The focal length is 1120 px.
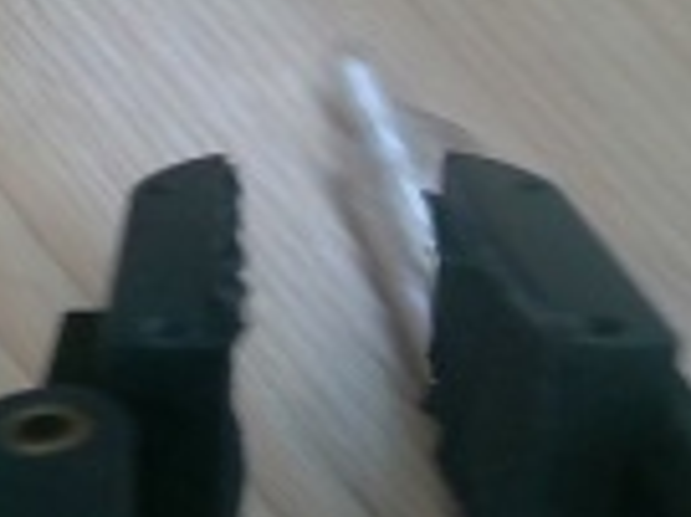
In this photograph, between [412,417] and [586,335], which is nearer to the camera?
[586,335]

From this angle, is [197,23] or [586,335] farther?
[197,23]

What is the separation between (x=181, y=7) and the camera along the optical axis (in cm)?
14.2

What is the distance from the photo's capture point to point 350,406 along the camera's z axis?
125 millimetres

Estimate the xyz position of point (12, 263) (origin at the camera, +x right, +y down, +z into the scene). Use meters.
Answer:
(-0.040, 0.001, 0.129)

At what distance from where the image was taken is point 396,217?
0.133 m

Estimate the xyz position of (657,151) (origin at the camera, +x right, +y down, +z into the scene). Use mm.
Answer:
(37, -13, 137)

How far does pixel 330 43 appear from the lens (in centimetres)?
14.1

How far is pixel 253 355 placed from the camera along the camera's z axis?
126mm

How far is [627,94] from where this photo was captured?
0.139m

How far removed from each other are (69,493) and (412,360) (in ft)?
0.219

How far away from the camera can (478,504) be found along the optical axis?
9.1 centimetres

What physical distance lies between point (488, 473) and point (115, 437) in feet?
0.103

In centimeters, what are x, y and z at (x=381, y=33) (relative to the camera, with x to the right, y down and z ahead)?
(0.4, -2.9, 14.1)

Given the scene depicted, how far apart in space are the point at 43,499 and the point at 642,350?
1.55 inches

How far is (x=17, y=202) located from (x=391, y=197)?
0.148ft

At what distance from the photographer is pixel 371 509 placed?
0.121 m

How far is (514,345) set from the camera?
0.081m
